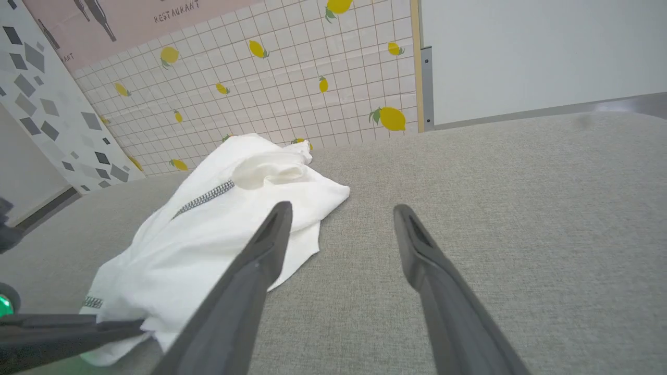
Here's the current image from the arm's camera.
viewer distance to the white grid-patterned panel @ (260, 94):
0.892 meters
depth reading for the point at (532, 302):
0.151 meters
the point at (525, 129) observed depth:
0.323 meters
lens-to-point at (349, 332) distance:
0.162 meters
